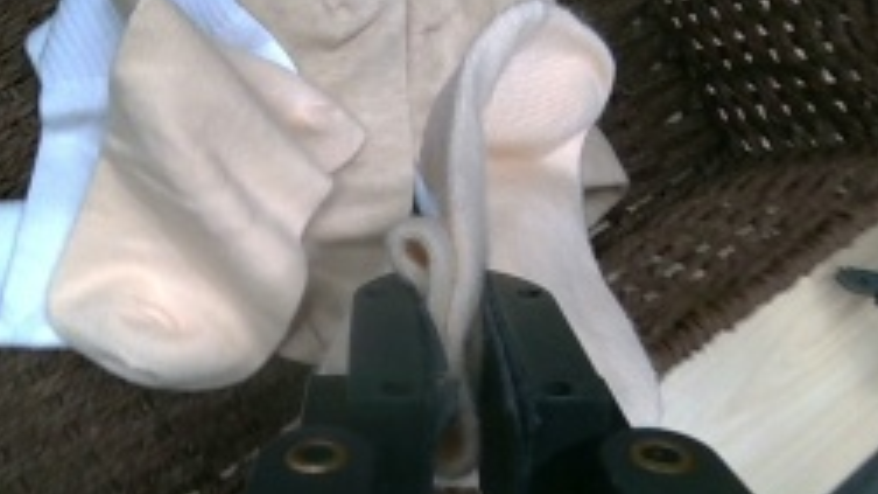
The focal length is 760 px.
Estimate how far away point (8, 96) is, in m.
0.260
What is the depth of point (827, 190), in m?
0.249
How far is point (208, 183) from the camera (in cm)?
22.8
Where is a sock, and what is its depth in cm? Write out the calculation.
Position in the image: (180, 275)
Edge pixels: (94, 171), (311, 213)
Span in pixels = sqrt((311 - 94)^2 + (213 - 171)^2) = 221 px
Real span ≈ 7.1 cm
Distance from the camera = focal length * real span / span in pixels = 760 * 7.1 / 221 = 24.4 cm
